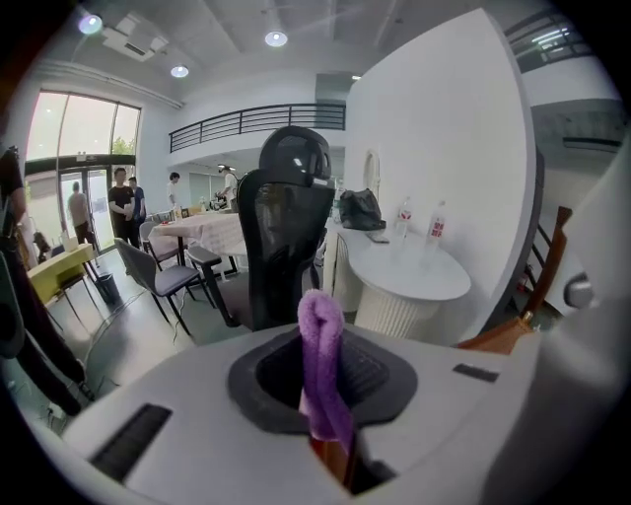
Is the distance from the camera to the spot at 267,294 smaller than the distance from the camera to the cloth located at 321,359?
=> No.
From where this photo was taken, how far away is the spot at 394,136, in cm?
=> 108.1 cm.
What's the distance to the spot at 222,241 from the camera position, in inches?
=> 48.7 in.
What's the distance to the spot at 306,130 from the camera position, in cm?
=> 37.2 cm.
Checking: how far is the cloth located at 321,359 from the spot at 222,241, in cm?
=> 145.9 cm.
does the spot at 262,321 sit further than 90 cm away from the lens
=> No.
